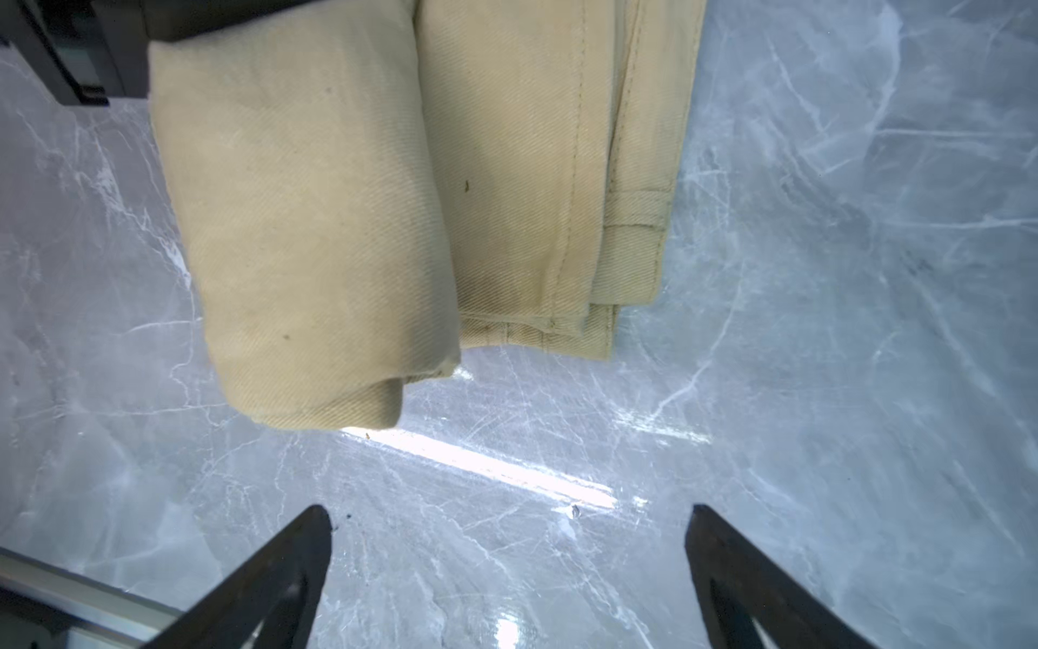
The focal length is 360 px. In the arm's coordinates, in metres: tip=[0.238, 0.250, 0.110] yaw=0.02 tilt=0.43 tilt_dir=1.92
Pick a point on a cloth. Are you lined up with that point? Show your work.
Cloth: at (286, 100)
Going straight down, the gripper lands at: (538, 408)
Error right in the image ≈ -0.073 m
Error up in the image ≈ 0.111 m
Image right, in the arm's axes = (cos(yaw), sin(yaw)) = (cos(0.02), sin(0.02)) = (1.000, 0.020)
Image up, in the arm's axes = (-sin(yaw), cos(yaw)) = (-0.020, 1.000)
Move = error right * image right + error up * image up = -0.073 * (1.000, 0.020) + 0.111 * (-0.020, 1.000) = (-0.075, 0.110) m
Goal = tip + move = (0.238, 0.250) + (-0.075, 0.110) = (0.163, 0.360) m
Length of the move = sqrt((-0.075)^2 + 0.110^2) = 0.133 m
Lined up (within 0.02 m)? 0.133 >= 0.02, so no
